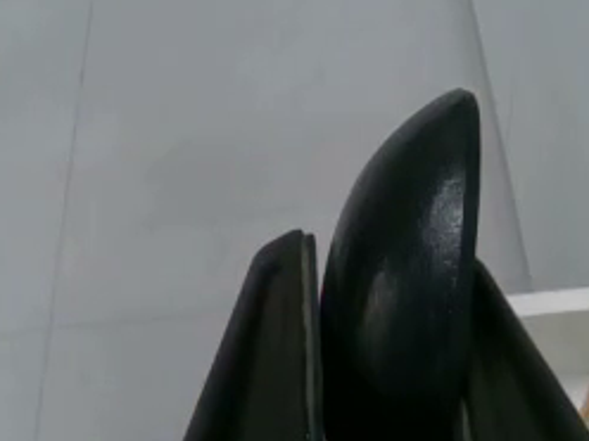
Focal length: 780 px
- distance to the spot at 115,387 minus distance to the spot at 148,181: -0.2 meters
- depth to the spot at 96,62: 1.6 meters
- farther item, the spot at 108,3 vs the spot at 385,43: the spot at 108,3
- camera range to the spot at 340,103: 1.4 meters
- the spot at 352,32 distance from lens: 1.5 meters
